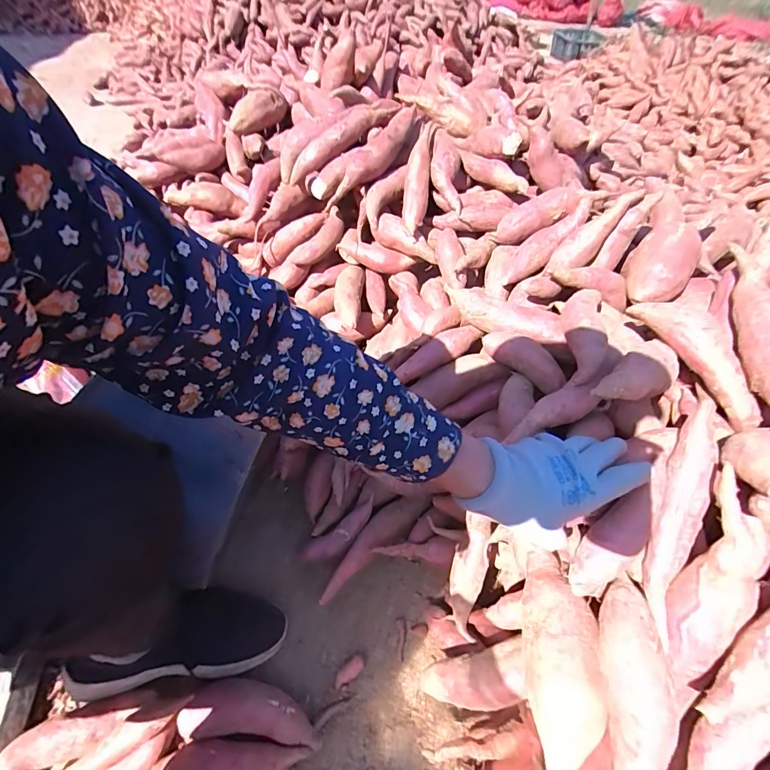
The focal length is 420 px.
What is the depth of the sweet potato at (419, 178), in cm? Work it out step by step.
Opposite edges: (422, 125), (412, 234)
Physical span ~ 16.6 cm
Span in pixels = sqrt((422 - 412)**2 + (234 - 125)**2) = 109 px
Depth = focal length * physical span / span in pixels = 420 * 16.6 / 109 = 64.0 cm
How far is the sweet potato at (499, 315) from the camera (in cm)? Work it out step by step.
Opposite edges: (451, 300), (565, 336)
Physical span ~ 14.4 cm
Span in pixels = sqrt((565 - 451)**2 + (336 - 300)**2) = 120 px
Depth = focal length * physical span / span in pixels = 420 * 14.4 / 120 = 50.4 cm
